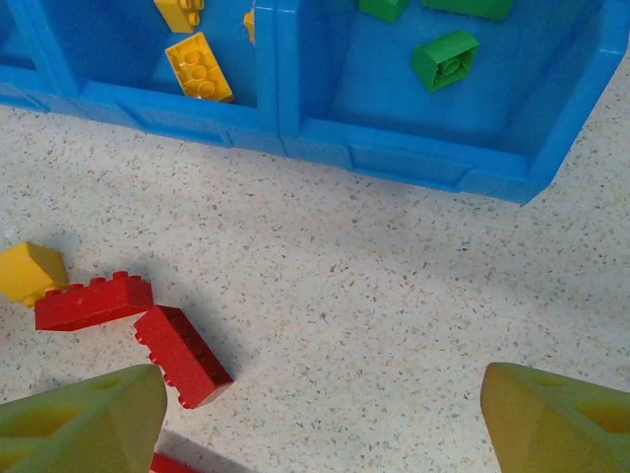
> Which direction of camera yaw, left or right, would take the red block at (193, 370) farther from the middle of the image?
right
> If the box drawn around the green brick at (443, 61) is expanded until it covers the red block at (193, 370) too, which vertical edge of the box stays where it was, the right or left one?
right
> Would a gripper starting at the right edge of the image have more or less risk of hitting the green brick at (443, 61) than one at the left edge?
more
